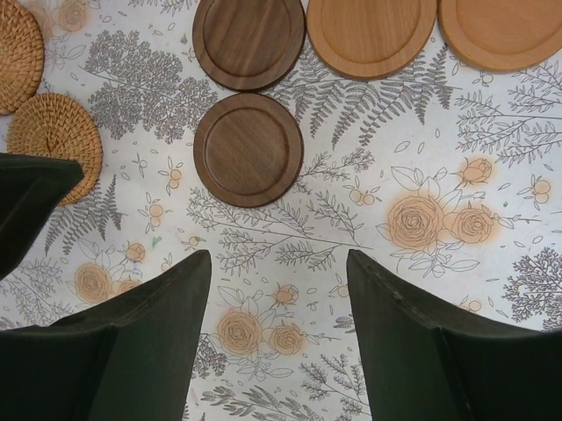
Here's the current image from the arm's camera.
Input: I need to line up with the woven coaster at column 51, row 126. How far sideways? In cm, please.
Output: left by 20.4
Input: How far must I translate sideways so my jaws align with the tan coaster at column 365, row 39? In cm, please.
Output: right by 6.1
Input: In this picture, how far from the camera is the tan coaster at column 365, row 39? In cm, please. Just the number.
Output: 24.7
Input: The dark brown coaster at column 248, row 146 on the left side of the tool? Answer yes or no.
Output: yes
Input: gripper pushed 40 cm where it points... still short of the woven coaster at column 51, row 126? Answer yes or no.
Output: no
